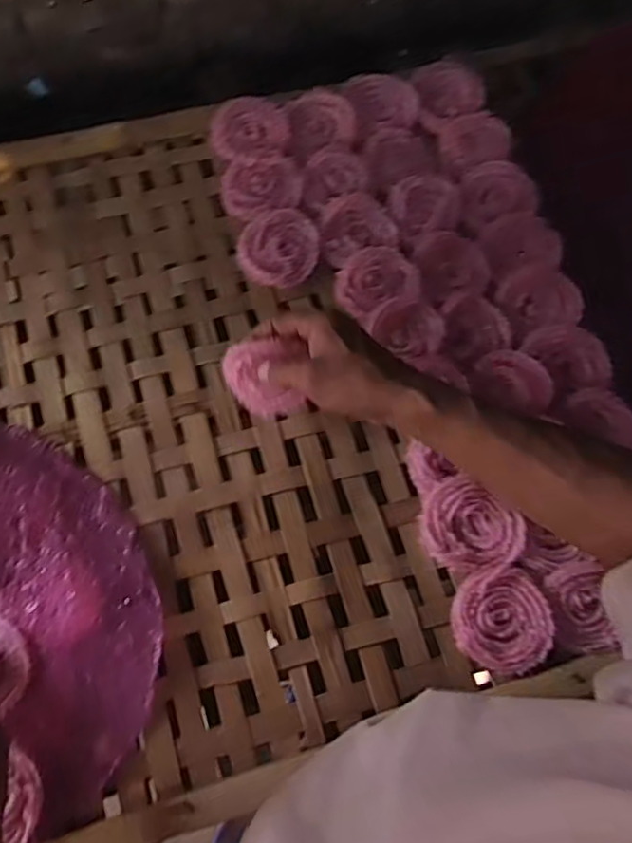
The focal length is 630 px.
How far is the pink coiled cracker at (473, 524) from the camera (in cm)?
52.2
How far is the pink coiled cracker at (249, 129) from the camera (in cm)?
63.3
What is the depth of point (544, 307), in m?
0.562
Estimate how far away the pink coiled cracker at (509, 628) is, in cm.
50.6
